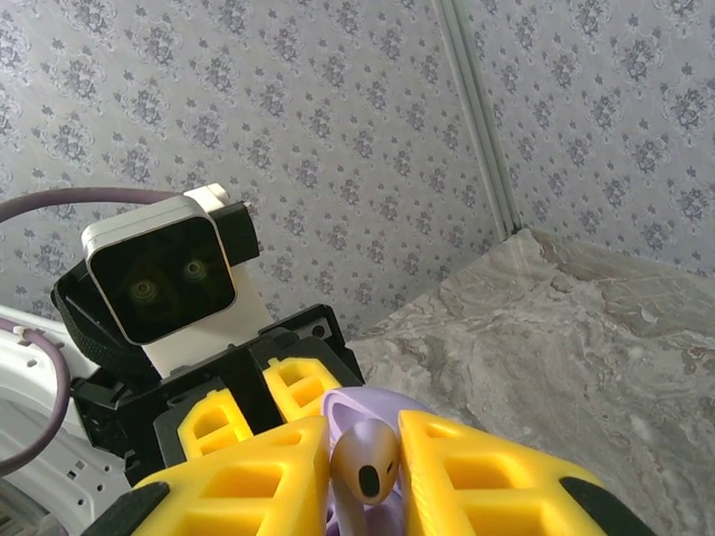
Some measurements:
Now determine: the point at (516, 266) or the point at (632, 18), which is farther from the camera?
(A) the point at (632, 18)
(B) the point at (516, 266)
(B) the point at (516, 266)
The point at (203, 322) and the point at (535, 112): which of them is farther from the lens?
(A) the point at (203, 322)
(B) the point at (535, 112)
(B) the point at (535, 112)
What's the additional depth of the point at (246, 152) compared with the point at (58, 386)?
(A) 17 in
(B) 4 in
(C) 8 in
(A) 17 in
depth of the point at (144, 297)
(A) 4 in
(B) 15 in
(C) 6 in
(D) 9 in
(C) 6 in
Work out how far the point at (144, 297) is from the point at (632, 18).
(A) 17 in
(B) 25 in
(B) 25 in
